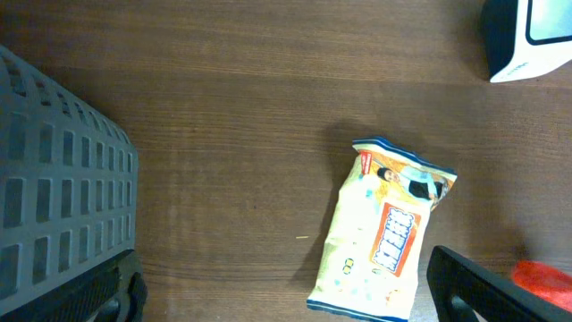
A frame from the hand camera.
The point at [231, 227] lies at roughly 37.0cm from the camera.
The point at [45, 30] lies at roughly 38.1cm from the camera.
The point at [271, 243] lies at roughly 37.1cm from the camera.
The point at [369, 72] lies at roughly 40.1cm from the camera.
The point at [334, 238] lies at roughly 35.8cm from the camera.
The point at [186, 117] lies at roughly 38.1cm from the camera.
